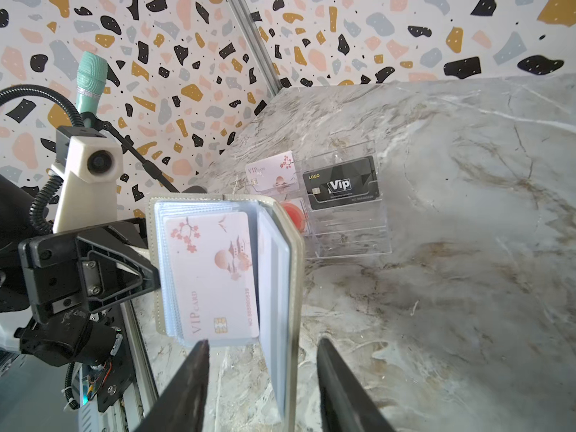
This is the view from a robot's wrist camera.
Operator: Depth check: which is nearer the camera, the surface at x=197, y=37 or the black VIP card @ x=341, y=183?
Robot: the black VIP card @ x=341, y=183
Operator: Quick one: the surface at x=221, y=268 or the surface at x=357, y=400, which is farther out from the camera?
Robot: the surface at x=221, y=268
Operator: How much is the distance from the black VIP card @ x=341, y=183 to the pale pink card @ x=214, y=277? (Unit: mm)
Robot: 230 millimetres
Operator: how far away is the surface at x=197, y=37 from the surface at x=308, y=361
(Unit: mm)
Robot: 769 millimetres
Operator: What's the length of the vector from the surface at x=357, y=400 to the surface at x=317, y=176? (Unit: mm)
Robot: 295 millimetres
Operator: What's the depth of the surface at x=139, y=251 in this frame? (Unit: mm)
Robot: 178 millimetres
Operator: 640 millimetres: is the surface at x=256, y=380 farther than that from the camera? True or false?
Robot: false
